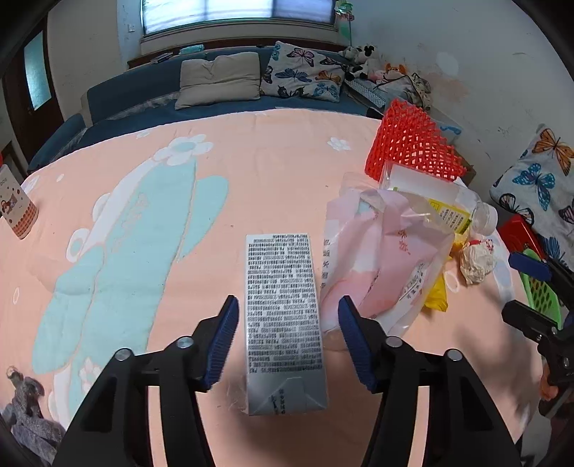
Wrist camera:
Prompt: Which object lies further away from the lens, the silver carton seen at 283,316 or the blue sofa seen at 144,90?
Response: The blue sofa is the more distant one.

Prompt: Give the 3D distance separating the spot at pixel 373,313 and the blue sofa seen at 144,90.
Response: Just about 75.9 inches.

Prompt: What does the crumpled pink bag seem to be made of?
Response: Thin plastic

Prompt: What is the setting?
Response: It is an indoor room with a sofa behind a table covered in a patterned cloth.

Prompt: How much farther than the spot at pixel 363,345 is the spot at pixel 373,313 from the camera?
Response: 1.9 inches more distance.

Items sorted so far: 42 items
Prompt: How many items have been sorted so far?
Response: 42 items

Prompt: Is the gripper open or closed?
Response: Open

